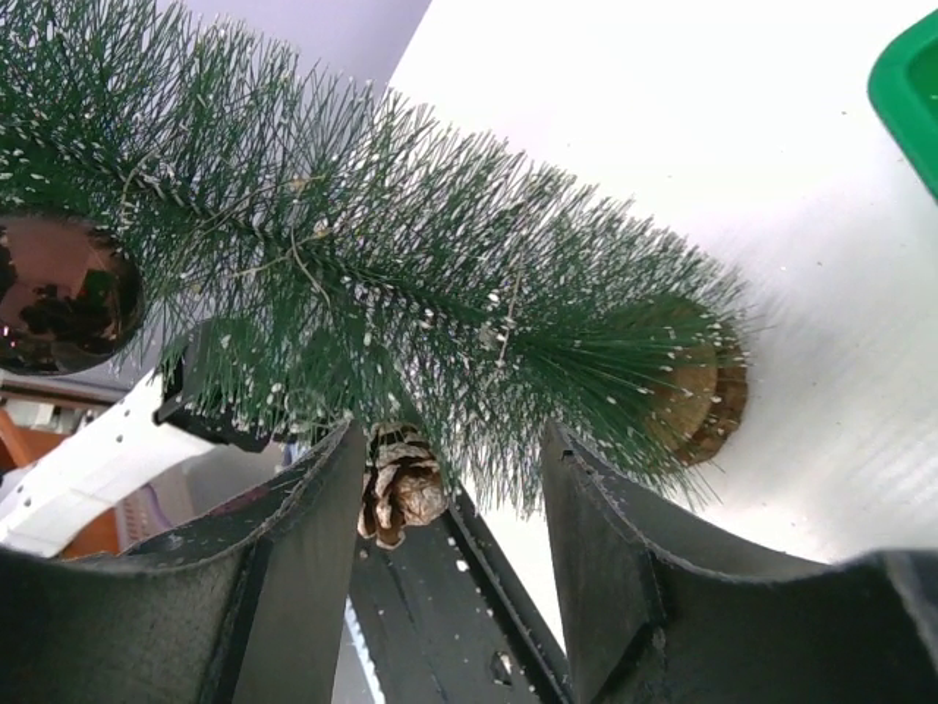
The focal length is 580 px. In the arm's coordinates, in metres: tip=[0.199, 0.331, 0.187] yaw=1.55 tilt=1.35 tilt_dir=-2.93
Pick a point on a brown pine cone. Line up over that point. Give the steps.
Brown pine cone: pixel (405, 495)
Where the gripper would land: (727, 501)
Error right in the image ≈ -0.046 m
Error up in the image ≈ -0.009 m
Image right, in the arm's axes = (cos(yaw), sin(yaw)) = (cos(1.55), sin(1.55)) = (0.021, 1.000)
Image up, in the arm's axes = (-sin(yaw), cos(yaw)) = (-1.000, 0.021)
Move = error right × image right + error up × image up = -0.046 × (0.021, 1.000) + (-0.009) × (-1.000, 0.021) = (0.008, -0.046) m
Goal = tip + move = (0.199, 0.331) + (0.008, -0.046) = (0.207, 0.285) m
Distance to move = √(0.008² + (-0.046)²) = 0.047 m
Lined up to begin with (within 0.02 m)? 0.047 ≥ 0.02, so no
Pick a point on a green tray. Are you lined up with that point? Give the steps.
Green tray: pixel (903, 79)
Where the gripper would land: (727, 501)
Error right in the image ≈ 0.108 m
Error up in the image ≈ 0.121 m
Image right, in the arm's axes = (cos(yaw), sin(yaw)) = (cos(1.55), sin(1.55)) = (0.021, 1.000)
Image up, in the arm's axes = (-sin(yaw), cos(yaw)) = (-1.000, 0.021)
Move = error right × image right + error up × image up = 0.108 × (0.021, 1.000) + 0.121 × (-1.000, 0.021) = (-0.119, 0.111) m
Goal = tip + move = (0.199, 0.331) + (-0.119, 0.111) = (0.080, 0.442) m
Distance to move = √((-0.119)² + 0.111²) = 0.163 m
Lined up (within 0.02 m)? 0.163 ≥ 0.02, so no
